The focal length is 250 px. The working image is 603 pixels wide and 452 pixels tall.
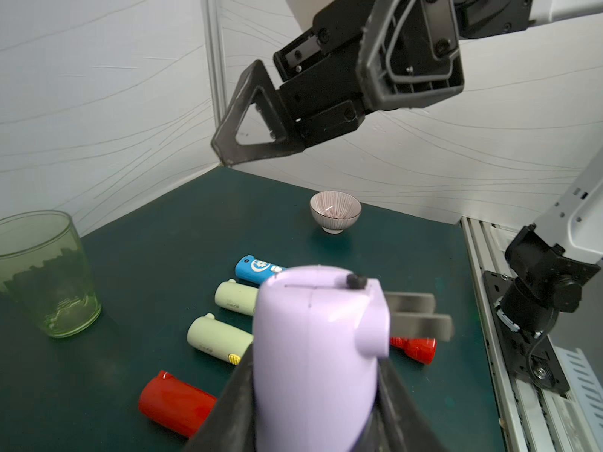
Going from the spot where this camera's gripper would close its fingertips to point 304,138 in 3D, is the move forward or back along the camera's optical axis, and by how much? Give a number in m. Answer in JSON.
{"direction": "forward", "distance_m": 0.093}

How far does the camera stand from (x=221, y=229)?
0.556 meters

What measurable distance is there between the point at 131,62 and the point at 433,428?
0.698m

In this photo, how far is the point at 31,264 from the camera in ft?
0.945

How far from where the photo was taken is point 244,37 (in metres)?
0.660

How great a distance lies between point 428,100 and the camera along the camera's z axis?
145mm

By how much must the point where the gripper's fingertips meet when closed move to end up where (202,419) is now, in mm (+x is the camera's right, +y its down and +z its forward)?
(-101, 127, 161)

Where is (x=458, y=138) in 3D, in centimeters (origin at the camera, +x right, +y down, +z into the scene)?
(37.3, -19.5, 56.6)

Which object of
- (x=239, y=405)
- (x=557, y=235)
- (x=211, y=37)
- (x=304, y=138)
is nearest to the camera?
(x=239, y=405)

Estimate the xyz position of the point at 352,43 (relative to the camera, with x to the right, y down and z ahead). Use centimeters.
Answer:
(3.2, -10.6, 15.2)

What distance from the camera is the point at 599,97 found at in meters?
0.442

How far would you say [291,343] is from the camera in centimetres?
6.8

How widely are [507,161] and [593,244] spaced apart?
1.117ft

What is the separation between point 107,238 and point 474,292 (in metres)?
0.696

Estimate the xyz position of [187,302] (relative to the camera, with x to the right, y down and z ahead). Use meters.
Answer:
(-0.173, 0.109, 0.408)

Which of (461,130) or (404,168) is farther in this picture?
(404,168)

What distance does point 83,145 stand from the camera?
0.497 metres

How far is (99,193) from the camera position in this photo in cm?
54.5

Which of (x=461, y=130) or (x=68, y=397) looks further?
(x=461, y=130)

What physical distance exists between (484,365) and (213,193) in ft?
2.135

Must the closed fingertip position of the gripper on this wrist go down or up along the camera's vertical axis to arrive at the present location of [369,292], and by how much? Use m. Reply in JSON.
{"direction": "up", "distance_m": 0.029}

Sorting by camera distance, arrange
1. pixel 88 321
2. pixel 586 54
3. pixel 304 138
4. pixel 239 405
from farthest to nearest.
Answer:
pixel 586 54
pixel 88 321
pixel 304 138
pixel 239 405

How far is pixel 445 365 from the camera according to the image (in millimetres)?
336

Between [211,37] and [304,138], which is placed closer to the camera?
[304,138]

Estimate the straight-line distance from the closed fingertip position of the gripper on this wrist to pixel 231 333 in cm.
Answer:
26.1

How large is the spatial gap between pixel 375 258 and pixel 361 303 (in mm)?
455

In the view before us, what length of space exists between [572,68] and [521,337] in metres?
0.489
